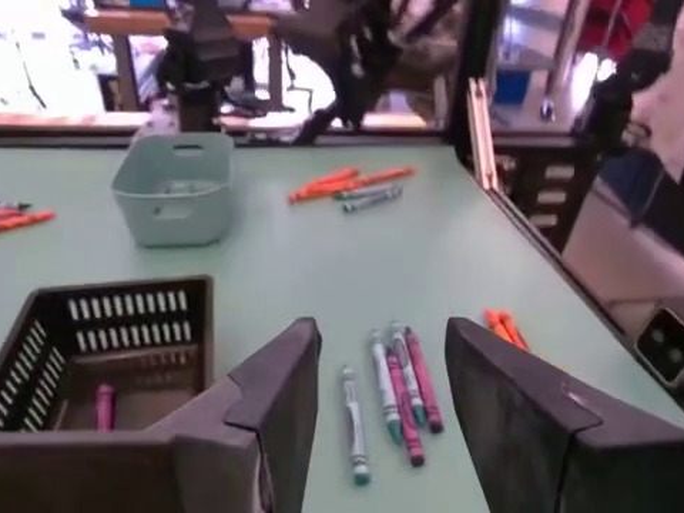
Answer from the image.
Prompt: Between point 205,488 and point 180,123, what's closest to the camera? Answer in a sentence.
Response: I'd say point 205,488.

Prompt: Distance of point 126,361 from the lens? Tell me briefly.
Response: 30.8 centimeters, roughly.

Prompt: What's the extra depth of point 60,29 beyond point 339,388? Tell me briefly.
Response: Estimated 279.1 centimeters.

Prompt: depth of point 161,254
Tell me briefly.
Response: Close to 41.8 centimeters.

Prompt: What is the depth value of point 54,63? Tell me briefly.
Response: Around 314.6 centimeters.

